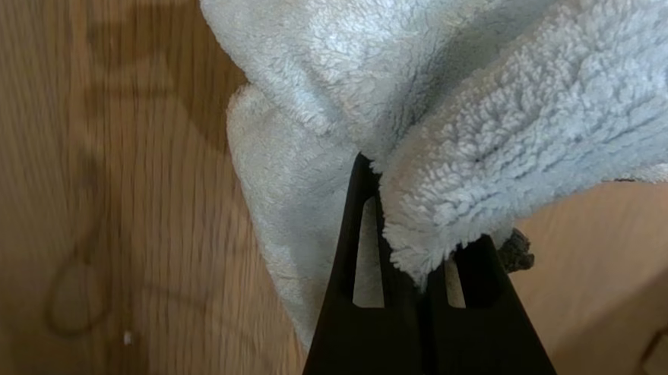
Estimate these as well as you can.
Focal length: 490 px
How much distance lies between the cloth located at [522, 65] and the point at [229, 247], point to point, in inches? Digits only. 13.6
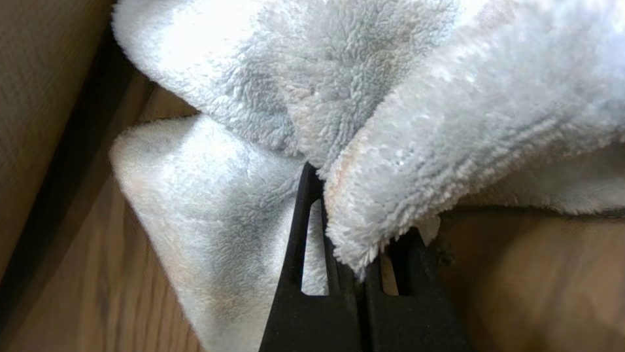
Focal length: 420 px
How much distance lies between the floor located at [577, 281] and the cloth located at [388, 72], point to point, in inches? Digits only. 3.0
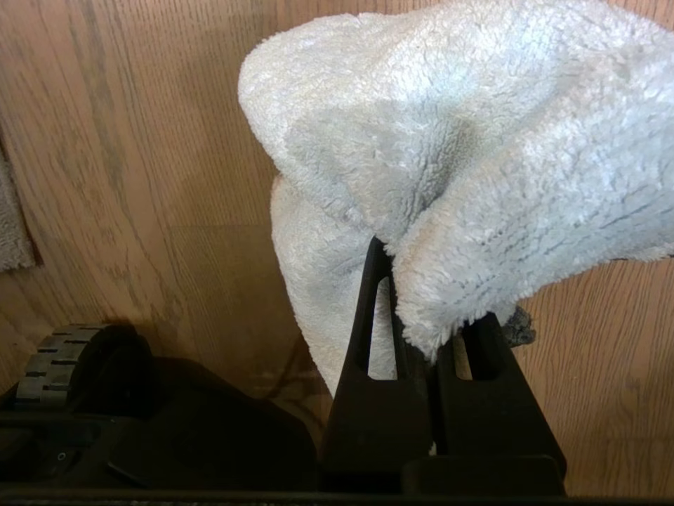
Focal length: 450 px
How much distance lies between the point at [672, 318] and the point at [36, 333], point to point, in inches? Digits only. 29.4
